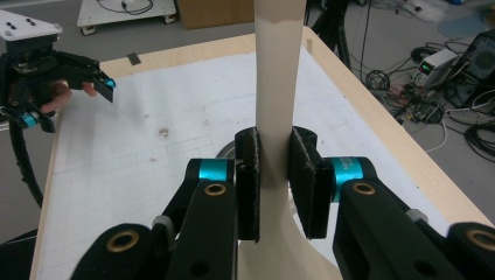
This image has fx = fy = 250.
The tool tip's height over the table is twenty-three centimetres.
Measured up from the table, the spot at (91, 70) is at ten centimetres.
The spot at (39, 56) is thirteen centimetres above the table.
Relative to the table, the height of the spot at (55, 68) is eleven centimetres.
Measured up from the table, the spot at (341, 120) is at zero centimetres.
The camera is thirty-three centimetres above the table.
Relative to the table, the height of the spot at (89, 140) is zero centimetres.
